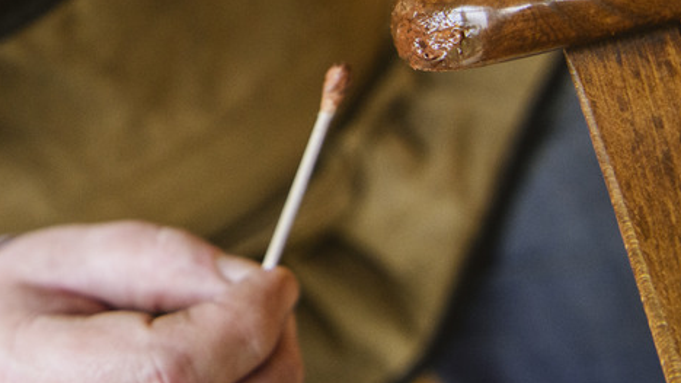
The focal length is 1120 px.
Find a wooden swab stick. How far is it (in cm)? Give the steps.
Pixel: (309, 160)
Edges: (268, 268), (342, 64)
Size in pixels = √((342 - 268)² + (268 - 64)²) = 217 px
Physical size ≈ 5.2 cm
Distance from the camera = focal length × physical size / size in pixels = 1120 × 5.2 / 217 = 26.8 cm
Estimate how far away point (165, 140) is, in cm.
40.7
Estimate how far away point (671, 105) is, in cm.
21.5
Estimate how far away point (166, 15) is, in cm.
39.2
